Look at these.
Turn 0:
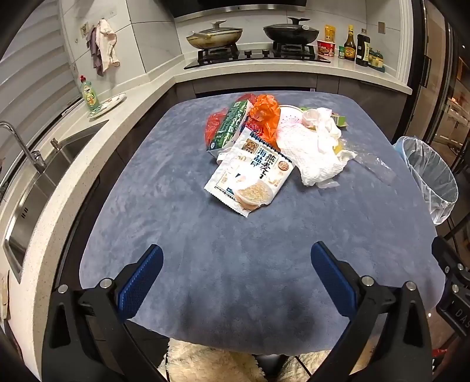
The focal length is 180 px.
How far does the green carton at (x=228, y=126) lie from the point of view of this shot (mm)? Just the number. 306
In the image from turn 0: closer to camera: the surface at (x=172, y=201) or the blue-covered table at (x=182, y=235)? blue-covered table at (x=182, y=235)
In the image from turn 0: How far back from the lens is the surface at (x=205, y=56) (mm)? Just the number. 835
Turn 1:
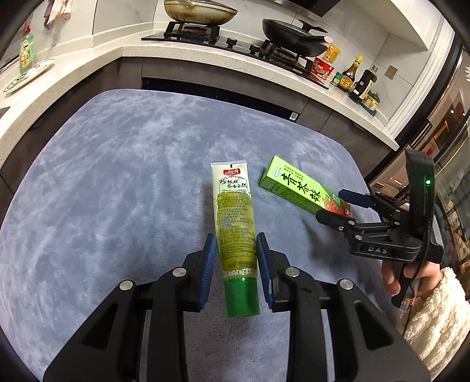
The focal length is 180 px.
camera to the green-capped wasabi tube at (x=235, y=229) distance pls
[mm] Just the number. 125
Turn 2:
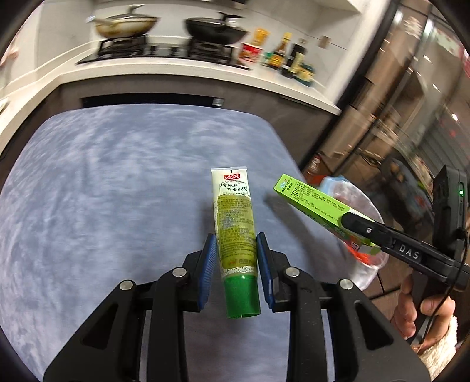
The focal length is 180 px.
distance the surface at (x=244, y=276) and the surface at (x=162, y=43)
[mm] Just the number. 1134
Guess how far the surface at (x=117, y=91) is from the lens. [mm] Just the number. 481
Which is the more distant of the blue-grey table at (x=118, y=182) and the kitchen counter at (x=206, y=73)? kitchen counter
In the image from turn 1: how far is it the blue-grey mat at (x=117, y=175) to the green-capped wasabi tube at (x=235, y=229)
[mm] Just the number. 170
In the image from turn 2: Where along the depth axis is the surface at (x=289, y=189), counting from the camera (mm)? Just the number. 249
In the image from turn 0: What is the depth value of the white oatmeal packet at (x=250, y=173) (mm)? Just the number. 268
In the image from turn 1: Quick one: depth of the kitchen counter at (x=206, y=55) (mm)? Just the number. 423
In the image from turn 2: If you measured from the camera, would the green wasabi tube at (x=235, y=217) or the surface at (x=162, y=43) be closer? green wasabi tube at (x=235, y=217)
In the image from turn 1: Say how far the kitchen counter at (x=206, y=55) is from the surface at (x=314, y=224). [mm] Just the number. 528
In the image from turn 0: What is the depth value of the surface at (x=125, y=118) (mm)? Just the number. 436
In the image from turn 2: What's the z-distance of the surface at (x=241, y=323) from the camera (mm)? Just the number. 168
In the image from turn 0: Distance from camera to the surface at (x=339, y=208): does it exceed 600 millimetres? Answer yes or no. No.
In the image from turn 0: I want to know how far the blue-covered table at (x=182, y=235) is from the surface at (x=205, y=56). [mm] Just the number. 1035
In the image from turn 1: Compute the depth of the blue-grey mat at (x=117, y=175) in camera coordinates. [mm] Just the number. 193
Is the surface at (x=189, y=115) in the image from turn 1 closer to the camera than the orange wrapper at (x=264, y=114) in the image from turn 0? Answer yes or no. No.
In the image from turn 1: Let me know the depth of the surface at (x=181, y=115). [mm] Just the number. 300
